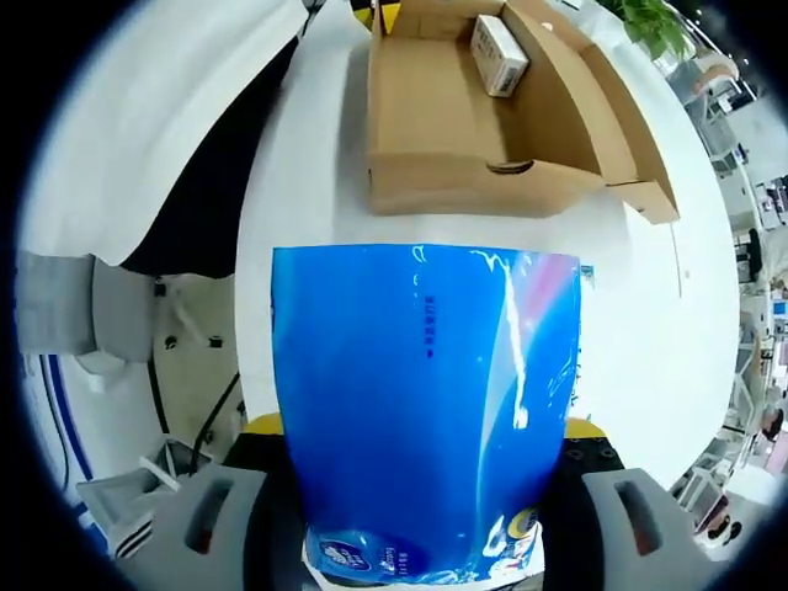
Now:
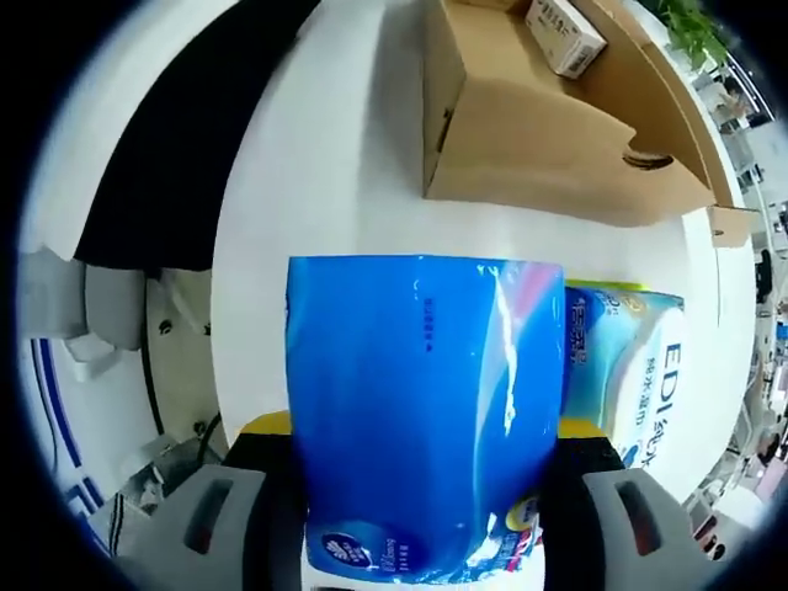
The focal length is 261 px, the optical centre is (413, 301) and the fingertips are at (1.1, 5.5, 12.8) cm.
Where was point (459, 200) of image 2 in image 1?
[402, 214]
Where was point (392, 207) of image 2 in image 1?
[354, 224]
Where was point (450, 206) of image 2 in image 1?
[396, 220]
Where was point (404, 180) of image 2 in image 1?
[362, 202]
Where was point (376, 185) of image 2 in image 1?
[343, 208]
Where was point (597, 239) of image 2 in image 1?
[526, 230]
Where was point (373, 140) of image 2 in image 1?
[341, 173]
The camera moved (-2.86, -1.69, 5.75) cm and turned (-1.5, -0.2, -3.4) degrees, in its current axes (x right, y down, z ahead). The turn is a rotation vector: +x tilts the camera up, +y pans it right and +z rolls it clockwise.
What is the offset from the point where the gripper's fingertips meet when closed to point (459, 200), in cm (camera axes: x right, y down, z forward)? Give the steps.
Same point in image 1: (402, 214)
Lens distortion: too large to triangulate
Depth by eye ~ 13.3 cm
Right of the camera ~ 2.5 cm
Down from the camera ~ -5.5 cm
From the fingertips = (right, down, depth) - fingertips = (2.5, -5.5, 13.3) - (1.1, 5.5, 12.8) = (1.4, -11.0, 0.5) cm
Between the fingers? no
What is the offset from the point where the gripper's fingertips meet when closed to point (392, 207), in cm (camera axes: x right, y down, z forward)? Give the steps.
Same point in image 1: (354, 224)
Lens distortion: small
Without the rotation = (354, 224) rotated by (1.5, 0.2, 3.4) degrees = (359, 213)
Shift in x = 359 - 392 = -33 px
Pixels from centre = 359 - 413 = -54 px
Depth = (focal length * move right - pixels from centre * move ahead) / shift = (261 * (-2.86) - (-54) * 5.75) / (-33) = (-746.46 - (-310.5)) / (-33) = -435.96 / (-33) = 13.2 cm
Right of the camera ~ -1.2 cm
Down from the camera ~ -5.0 cm
From the fingertips = (right, down, depth) - fingertips = (-1.2, -5.0, 13.2) - (1.1, 5.5, 12.8) = (-2.3, -10.5, 0.4) cm
Between the fingers? no
